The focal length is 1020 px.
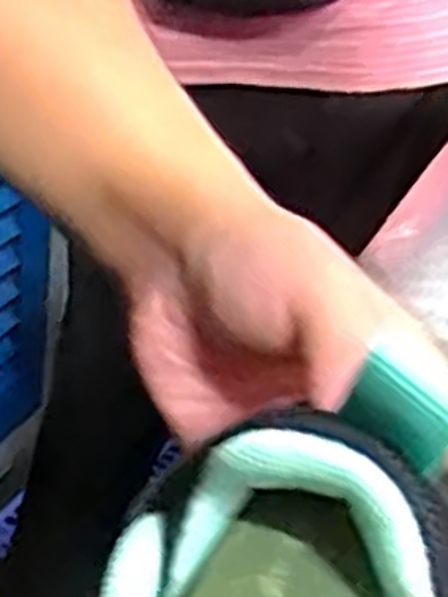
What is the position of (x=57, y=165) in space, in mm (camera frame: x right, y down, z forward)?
(-59, -47, 359)

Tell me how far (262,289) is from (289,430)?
6.65 inches

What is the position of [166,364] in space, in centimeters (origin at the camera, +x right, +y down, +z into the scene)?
(-1.9, 2.1, 33.0)

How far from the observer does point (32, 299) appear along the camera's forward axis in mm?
1413

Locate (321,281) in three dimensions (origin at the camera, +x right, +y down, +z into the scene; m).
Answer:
(0.028, -0.004, 0.304)

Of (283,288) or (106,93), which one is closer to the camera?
(283,288)

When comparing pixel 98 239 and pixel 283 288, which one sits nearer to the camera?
pixel 283 288

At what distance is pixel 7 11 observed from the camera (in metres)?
0.361

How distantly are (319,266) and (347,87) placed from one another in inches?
22.29

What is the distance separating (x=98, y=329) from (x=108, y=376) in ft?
0.163

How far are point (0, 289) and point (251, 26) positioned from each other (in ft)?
1.987

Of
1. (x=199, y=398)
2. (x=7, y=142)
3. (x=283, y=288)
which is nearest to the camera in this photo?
(x=283, y=288)

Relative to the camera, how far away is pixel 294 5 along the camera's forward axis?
832 mm

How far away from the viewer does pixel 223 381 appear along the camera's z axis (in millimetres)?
326

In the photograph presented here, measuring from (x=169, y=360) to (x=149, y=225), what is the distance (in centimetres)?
4.5

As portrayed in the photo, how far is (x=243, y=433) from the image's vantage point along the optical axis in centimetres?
13.6

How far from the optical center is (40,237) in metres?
1.377

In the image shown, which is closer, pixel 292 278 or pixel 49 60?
pixel 292 278

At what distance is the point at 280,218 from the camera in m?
0.327

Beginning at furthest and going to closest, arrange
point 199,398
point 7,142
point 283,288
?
point 7,142 → point 199,398 → point 283,288

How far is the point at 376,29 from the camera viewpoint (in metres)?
0.833

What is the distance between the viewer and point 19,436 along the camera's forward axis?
51.11 inches

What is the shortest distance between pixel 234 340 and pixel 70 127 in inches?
4.04
